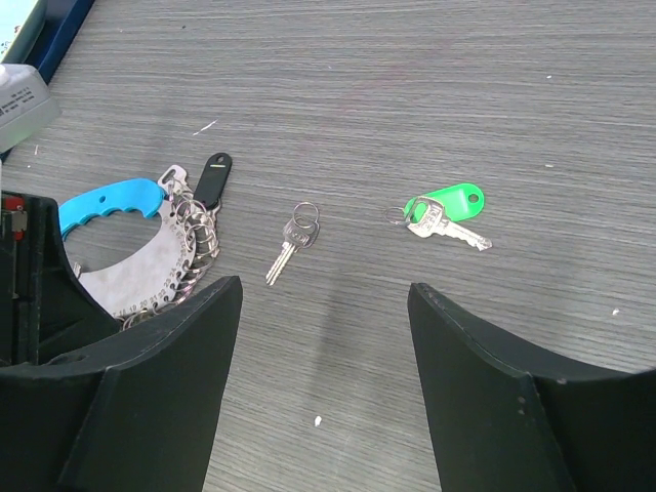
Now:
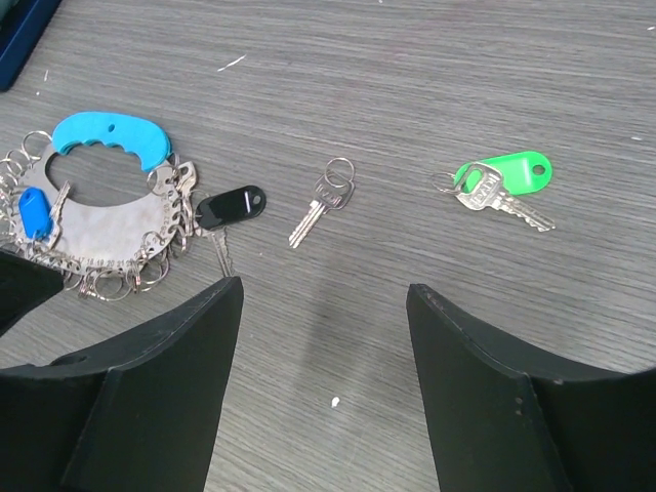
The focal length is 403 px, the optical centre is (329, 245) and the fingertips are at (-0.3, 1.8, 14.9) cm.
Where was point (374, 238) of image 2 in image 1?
[340, 269]
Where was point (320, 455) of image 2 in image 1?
[308, 472]
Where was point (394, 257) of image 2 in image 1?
[359, 285]
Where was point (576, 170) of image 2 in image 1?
[504, 196]
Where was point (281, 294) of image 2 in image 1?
[262, 328]
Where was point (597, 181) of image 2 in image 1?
[522, 204]
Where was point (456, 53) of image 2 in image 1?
[397, 106]
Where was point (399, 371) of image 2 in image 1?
[372, 386]
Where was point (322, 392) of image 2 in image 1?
[305, 413]
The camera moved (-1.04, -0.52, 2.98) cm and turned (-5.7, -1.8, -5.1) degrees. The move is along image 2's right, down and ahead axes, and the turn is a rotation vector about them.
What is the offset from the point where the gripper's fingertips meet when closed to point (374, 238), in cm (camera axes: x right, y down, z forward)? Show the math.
Match in image 1: (340, 269)
Lens distortion: small
With the camera's turn undone = (340, 269) rotated by (5.7, 1.8, 5.1) degrees = (352, 230)
Disparity in x = 352 − 374 = -22 px
Pixels from centre = 352 − 329 = 23 px
Depth = (focal length × move right − pixels from centre × move ahead) / disparity = (403 × (-1.04) − 23 × 2.98) / (-22) = (-419.12 − 68.54) / (-22) = -487.66 / (-22) = 22.2 cm
Right of the camera = (x − centre x) × depth / focal length = (374 − 329) × 22.2 / 403 = 2.5 cm
Down from the camera = (y − centre y) × depth / focal length = (238 − 245) × 22.2 / 403 = -0.4 cm
From the fingertips = (right, down, depth) − fingertips = (2.5, -0.4, 22.2) − (-0.3, 1.8, 14.9) = (2.8, -2.2, 7.3) cm
Between the fingers? no
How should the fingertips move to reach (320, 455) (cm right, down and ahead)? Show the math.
Match in image 1: (308, 472)
Lens distortion: small
With the camera's turn undone = (308, 472) rotated by (5.7, 1.8, 5.1) degrees = (304, 419)
Disparity in y = 419 − 455 = -36 px
Pixels from centre = 419 − 245 = 174 px
Depth = (focal length × move down − pixels from centre × move ahead) / disparity = (403 × (-0.52) − 174 × 2.98) / (-36) = (-209.56 − 518.52) / (-36) = -728.08 / (-36) = 20.2 cm
Right of the camera = (x − centre x) × depth / focal length = (320 − 329) × 20.2 / 403 = -0.5 cm
Down from the camera = (y − centre y) × depth / focal length = (455 − 245) × 20.2 / 403 = 10.5 cm
From the fingertips = (right, down, depth) − fingertips = (-0.5, 10.5, 20.2) − (-0.3, 1.8, 14.9) = (-0.2, 8.7, 5.3) cm
Between the fingers? no
